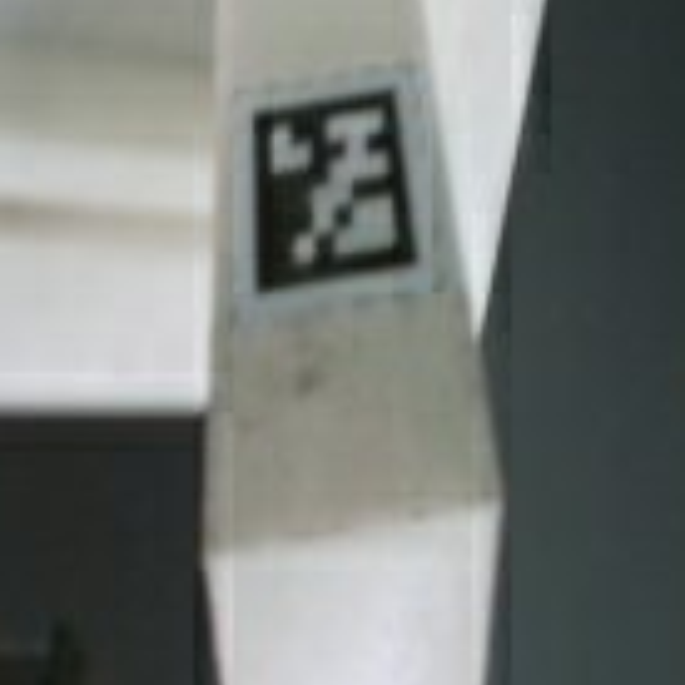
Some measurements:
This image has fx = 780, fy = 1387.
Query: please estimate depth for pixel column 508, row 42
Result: Roughly 15.4 cm from the viewpoint.
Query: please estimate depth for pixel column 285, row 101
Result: Roughly 10.8 cm from the viewpoint.
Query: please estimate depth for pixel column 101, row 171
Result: Roughly 14.2 cm from the viewpoint.
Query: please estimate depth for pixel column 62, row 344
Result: Roughly 15.3 cm from the viewpoint.
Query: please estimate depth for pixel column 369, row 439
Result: Roughly 8.5 cm from the viewpoint.
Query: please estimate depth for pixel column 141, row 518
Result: Roughly 20.6 cm from the viewpoint.
